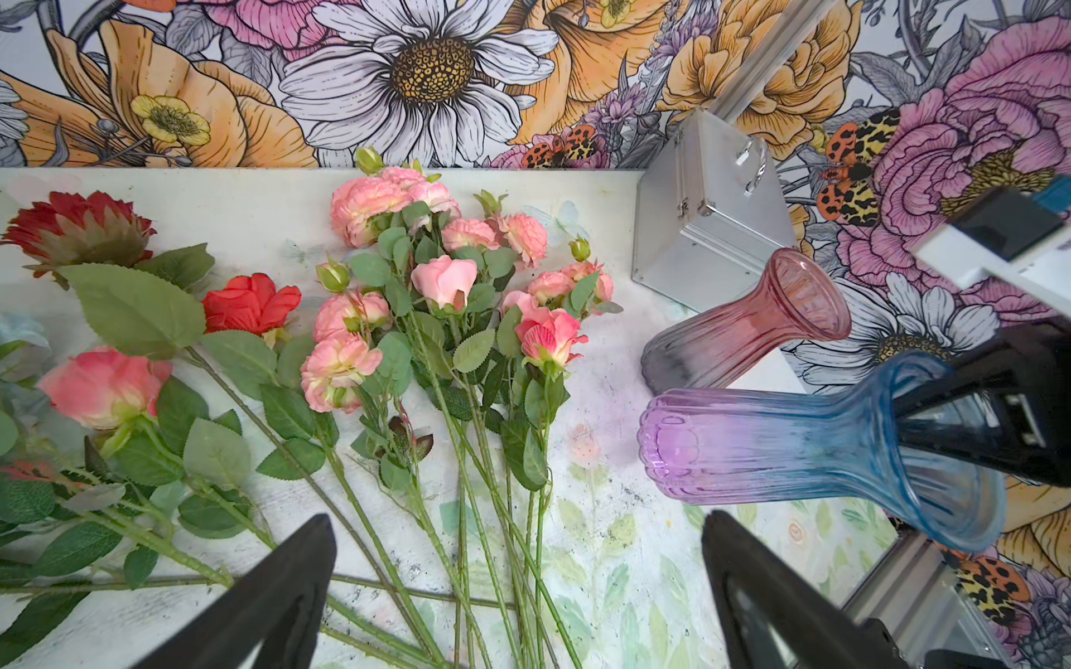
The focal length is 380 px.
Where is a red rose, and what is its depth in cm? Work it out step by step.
Location: (247, 308)
Endpoints: (248, 277), (257, 334)
Size in the image = √((257 − 248)² + (334 − 277)²) = 58 px
Physical size ≈ 5.2 cm
Distance = focal length × physical size ÷ size in the image = 380 × 5.2 ÷ 58 = 34.1 cm
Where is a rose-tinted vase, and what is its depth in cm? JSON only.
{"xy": [700, 354], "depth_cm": 45.4}
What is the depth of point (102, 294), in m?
0.292
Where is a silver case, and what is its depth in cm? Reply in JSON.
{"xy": [712, 228], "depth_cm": 50.5}
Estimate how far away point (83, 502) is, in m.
0.255
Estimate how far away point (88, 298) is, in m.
0.289
